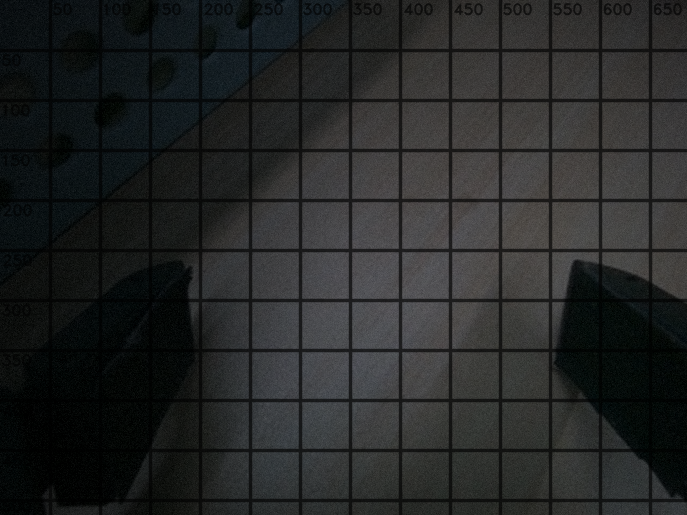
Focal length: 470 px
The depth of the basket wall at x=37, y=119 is 89 mm.
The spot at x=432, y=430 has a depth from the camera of 95 mm.
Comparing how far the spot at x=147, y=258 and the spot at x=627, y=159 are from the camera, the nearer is the spot at x=147, y=258.
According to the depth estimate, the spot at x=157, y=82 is 111 mm from the camera.
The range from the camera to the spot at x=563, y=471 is 92 mm.
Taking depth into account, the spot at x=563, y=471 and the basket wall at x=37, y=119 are 124 mm apart.
